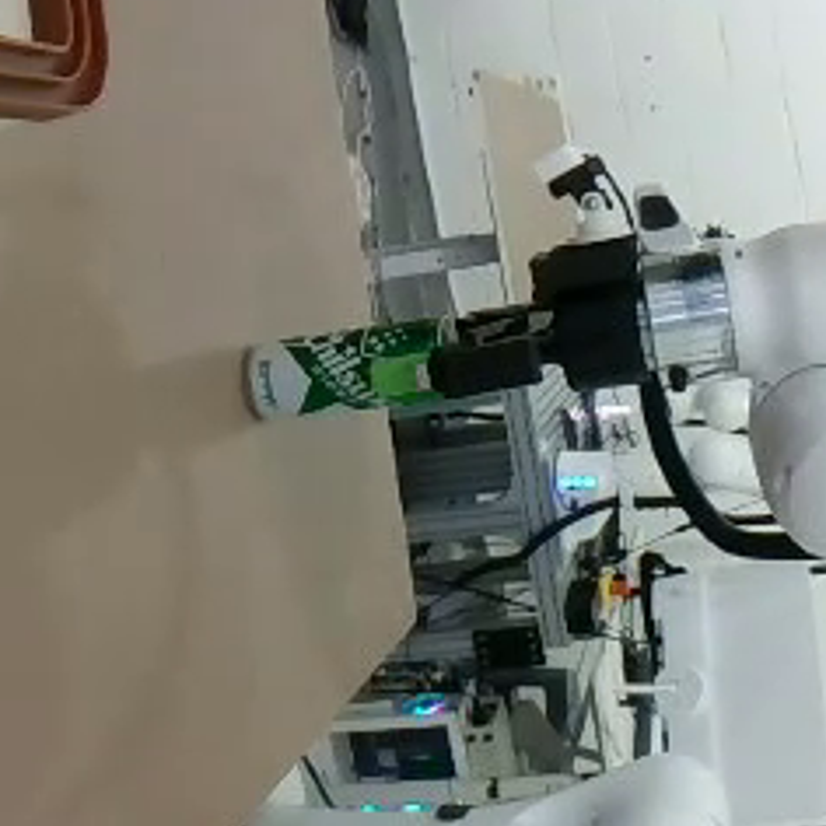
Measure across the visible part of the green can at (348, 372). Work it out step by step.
Real size ≈ 12.0 cm
Edge pixels: (246, 385), (430, 362)
Size in the image = √((430 − 246)² + (385 − 362)²) = 185 px
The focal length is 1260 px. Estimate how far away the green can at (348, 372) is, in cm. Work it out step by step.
Depth = focal length × real size ÷ size in the image = 1260 × 12.0 ÷ 185 = 81.7 cm
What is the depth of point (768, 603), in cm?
269.9
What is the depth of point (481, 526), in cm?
281.6
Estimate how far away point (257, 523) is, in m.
0.791
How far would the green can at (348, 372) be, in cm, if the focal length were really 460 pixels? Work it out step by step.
Depth = focal length × real size ÷ size in the image = 460 × 12.0 ÷ 185 = 29.8 cm
